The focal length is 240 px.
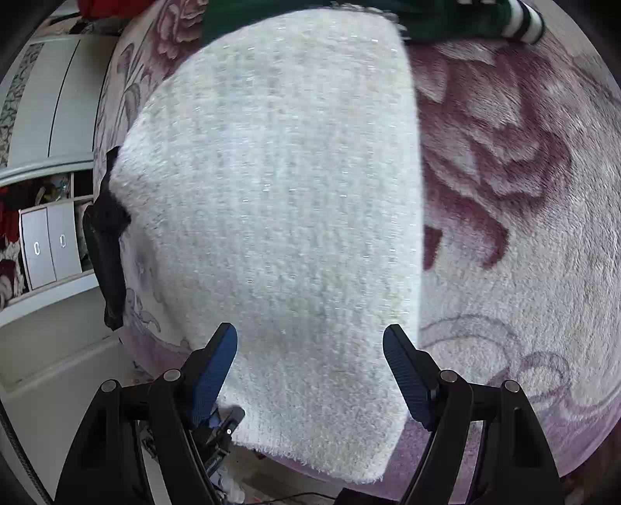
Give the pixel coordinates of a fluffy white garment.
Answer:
(280, 202)

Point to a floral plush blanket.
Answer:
(504, 241)

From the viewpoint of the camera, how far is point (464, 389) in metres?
0.061

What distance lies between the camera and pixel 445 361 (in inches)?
7.55

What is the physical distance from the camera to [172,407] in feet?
0.183

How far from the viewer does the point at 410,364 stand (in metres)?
0.083

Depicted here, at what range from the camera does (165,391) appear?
63 mm

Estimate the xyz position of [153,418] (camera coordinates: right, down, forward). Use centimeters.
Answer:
(-4.6, 4.5, 4.9)

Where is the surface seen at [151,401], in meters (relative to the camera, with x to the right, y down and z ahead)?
(-0.051, 0.044, 0.056)

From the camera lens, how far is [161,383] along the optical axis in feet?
0.218

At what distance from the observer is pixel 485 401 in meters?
0.055

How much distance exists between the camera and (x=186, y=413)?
0.203ft
